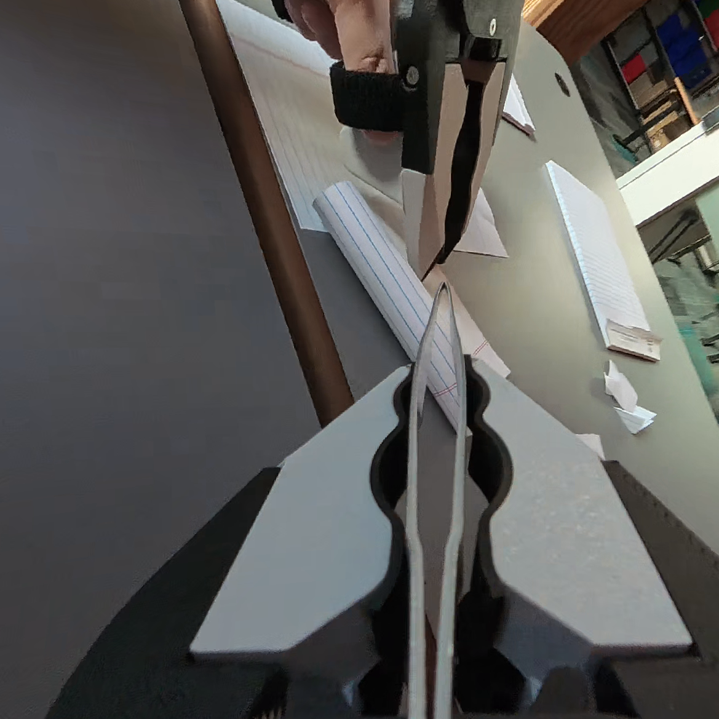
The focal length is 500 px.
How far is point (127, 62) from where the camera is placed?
0.721 ft

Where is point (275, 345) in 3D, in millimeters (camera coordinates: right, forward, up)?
(-29, 202, 4)

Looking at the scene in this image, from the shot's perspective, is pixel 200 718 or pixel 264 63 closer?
pixel 200 718

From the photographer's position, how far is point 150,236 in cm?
19.2

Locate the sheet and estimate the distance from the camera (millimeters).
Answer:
(369, 242), 251 millimeters

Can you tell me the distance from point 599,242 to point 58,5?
1.487ft

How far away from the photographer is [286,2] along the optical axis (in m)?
0.255

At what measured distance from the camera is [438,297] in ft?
0.913

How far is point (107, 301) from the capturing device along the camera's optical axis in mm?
173

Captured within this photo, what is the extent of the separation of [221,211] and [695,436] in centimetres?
51.1

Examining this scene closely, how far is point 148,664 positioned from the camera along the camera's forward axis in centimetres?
6.4

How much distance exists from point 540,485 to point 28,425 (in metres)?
0.132

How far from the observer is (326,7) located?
0.246 meters

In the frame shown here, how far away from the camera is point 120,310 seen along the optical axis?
0.174m

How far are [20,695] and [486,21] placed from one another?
262 millimetres

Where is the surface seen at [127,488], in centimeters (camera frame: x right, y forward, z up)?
(-6.3, 15.1, -3.8)
